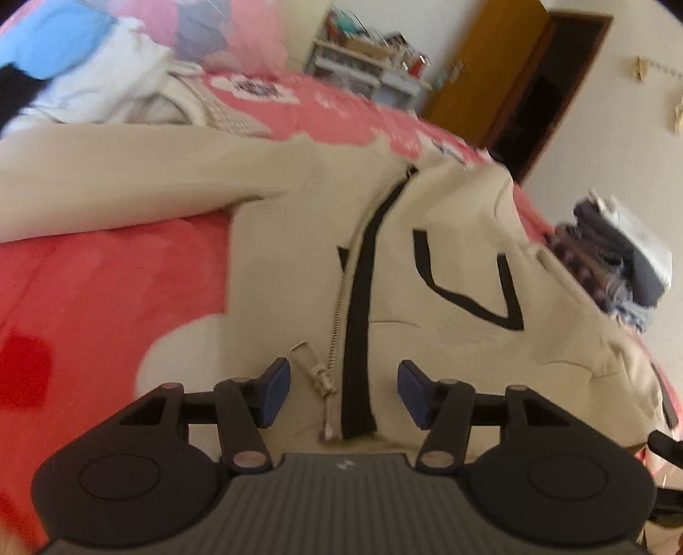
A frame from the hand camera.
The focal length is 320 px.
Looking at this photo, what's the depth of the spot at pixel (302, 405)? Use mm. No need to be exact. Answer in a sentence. The spot at pixel (302, 405) lies at roughly 154 mm from the camera.
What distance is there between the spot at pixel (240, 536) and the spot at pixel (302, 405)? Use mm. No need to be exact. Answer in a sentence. As the crow flies, the spot at pixel (240, 536) to the spot at pixel (302, 405) is 117 mm.
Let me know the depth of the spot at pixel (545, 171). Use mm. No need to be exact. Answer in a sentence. The spot at pixel (545, 171) is at a depth of 1592 mm.
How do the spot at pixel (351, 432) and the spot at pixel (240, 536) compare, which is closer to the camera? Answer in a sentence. Between the spot at pixel (351, 432) and the spot at pixel (240, 536), the one that comes first in depth is the spot at pixel (240, 536).
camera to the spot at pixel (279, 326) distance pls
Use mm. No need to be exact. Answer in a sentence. From the viewpoint of this photo, the spot at pixel (279, 326) is 183 mm away.
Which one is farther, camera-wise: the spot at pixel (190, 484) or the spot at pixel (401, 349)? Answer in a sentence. From the camera's viewpoint, the farther of the spot at pixel (190, 484) and the spot at pixel (401, 349) is the spot at pixel (401, 349).
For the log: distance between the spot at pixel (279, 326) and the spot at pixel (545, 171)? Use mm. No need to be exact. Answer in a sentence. The distance of the spot at pixel (279, 326) from the spot at pixel (545, 171) is about 2067 mm.
